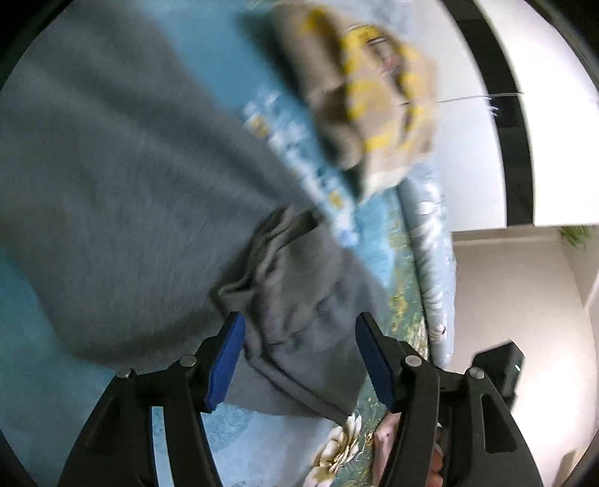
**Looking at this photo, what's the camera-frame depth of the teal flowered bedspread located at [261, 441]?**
17.1 centimetres or so.

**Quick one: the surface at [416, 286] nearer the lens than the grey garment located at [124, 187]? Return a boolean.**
False

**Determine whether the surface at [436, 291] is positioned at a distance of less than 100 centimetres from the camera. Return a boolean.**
True

